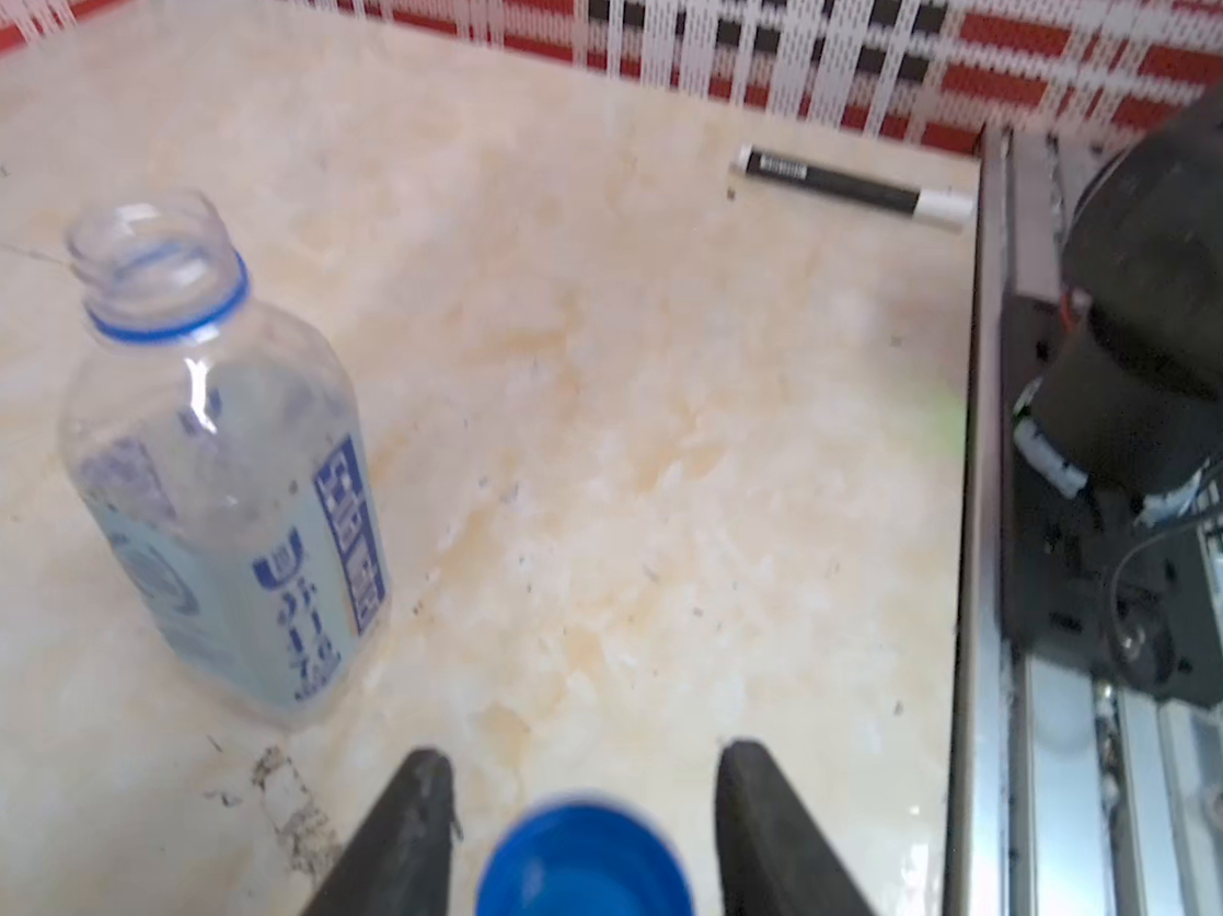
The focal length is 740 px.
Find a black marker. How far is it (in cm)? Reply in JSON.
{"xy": [944, 207], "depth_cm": 44.5}
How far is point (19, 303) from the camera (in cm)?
37.2
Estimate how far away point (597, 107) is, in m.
0.537
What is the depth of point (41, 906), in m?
0.201
